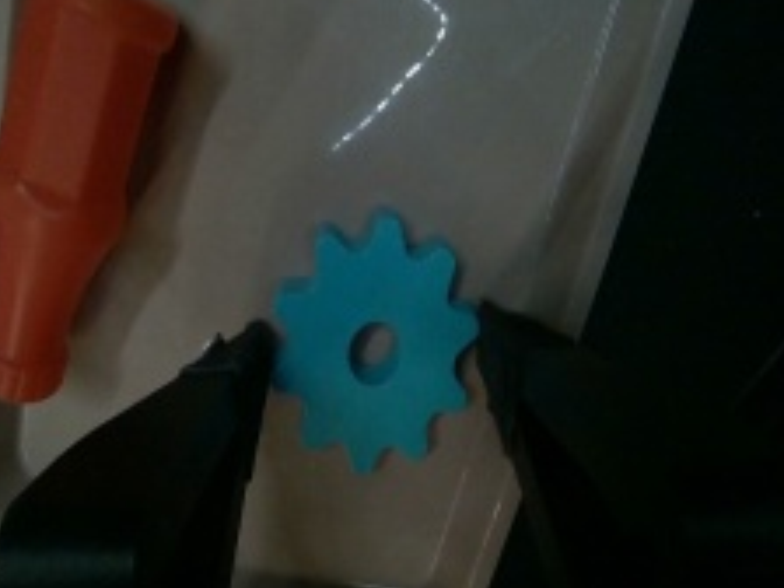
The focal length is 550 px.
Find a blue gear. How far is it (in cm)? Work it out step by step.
Position in the image: (372, 407)
Edge pixels: (290, 339), (465, 346)
Span in pixels = √((465 - 290)² + (346 - 339)²) = 175 px
Physical span ≈ 4.5 cm
Depth = focal length · physical span / span in pixels = 550 · 4.5 / 175 = 14.1 cm
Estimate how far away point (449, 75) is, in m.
0.14
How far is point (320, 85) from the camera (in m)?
0.13
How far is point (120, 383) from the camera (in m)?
0.15
